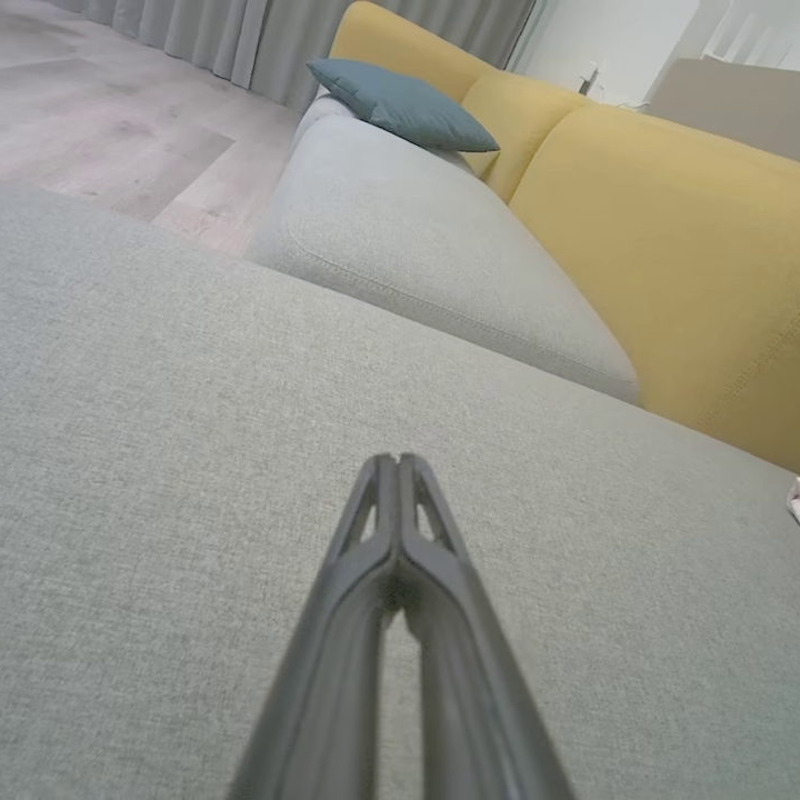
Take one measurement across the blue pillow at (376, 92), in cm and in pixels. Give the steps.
Actual span ~ 66.2 cm
Endpoints: (308, 62), (498, 147)
Span in pixels = sqrt((498 - 308)**2 + (147 - 62)**2) = 208 px
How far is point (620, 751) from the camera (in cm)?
21.2
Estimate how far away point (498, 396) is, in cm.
40.2
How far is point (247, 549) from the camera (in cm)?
21.1
